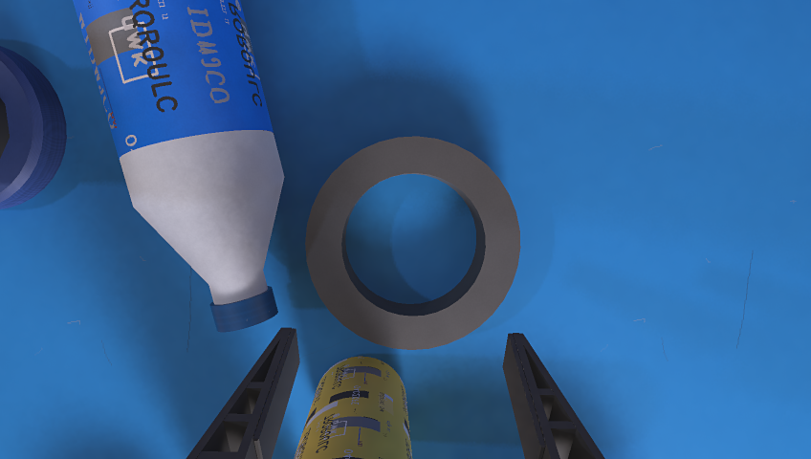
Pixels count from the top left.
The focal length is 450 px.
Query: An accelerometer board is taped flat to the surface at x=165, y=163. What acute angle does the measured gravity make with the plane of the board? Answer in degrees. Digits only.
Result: 84
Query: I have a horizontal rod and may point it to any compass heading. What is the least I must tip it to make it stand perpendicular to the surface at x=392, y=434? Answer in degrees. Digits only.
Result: 0
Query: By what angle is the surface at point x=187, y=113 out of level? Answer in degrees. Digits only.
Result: 19
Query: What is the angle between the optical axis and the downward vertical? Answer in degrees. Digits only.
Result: 7
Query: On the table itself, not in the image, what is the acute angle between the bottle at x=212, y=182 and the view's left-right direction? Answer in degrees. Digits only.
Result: 77
